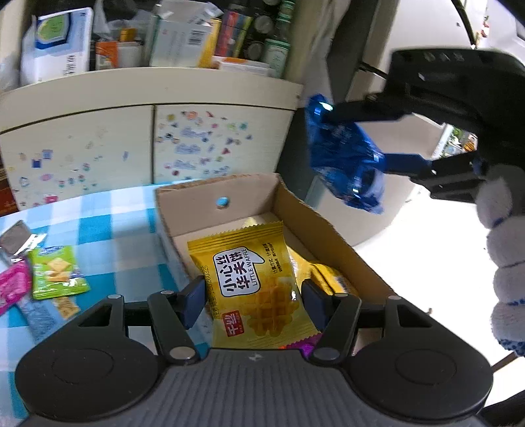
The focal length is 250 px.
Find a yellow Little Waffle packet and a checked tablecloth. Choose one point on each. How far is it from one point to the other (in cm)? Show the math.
Yellow Little Waffle packet: pixel (253, 282), depth ~ 13.6 cm
Checked tablecloth: pixel (108, 227), depth ~ 30.2 cm
Difference in the image plane ~ 20.8 cm
Depth difference = 30.2 - 13.6 = 16.6 cm
Total distance = sqrt(difference in the image plane**2 + depth difference**2) = sqrt(20.8**2 + 16.6**2) = 26.6 cm
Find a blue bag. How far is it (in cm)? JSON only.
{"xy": [348, 164], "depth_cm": 14.8}
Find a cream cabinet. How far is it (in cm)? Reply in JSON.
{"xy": [148, 131], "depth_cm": 32.6}
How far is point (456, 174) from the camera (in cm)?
12.1
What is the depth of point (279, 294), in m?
0.135
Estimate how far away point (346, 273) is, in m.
0.296
